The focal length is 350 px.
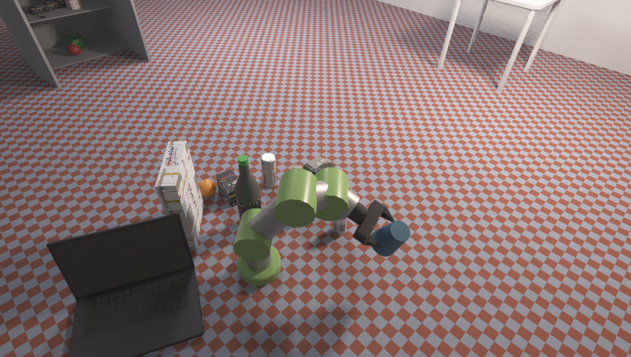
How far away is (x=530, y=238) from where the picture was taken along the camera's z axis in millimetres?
1205

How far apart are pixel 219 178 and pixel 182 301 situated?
1.492 ft

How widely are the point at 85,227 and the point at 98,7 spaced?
1521 millimetres

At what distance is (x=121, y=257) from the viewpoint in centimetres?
97.7

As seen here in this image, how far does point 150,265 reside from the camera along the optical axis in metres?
1.017

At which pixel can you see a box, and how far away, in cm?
(181, 190), 99.6 cm

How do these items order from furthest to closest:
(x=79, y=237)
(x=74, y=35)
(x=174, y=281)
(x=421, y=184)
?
(x=74, y=35)
(x=421, y=184)
(x=174, y=281)
(x=79, y=237)

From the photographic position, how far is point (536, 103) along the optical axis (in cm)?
189.0

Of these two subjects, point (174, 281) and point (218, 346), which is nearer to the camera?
point (218, 346)

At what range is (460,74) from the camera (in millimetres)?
2126

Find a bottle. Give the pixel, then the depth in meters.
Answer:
[246,188], 1.054 meters

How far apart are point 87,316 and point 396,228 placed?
862 millimetres

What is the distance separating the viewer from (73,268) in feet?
3.092

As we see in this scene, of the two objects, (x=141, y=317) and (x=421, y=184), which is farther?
(x=421, y=184)

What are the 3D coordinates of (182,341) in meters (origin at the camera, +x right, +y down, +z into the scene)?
(-0.345, 0.422, 0.915)

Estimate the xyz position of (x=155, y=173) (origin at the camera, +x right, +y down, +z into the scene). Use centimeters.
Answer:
(-63.4, -1.9, 139.9)

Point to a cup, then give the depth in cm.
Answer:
[391,237], 90.2 cm

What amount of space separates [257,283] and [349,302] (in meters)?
0.274

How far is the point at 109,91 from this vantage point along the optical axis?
1.869 metres

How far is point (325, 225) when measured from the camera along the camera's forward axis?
1.223 m
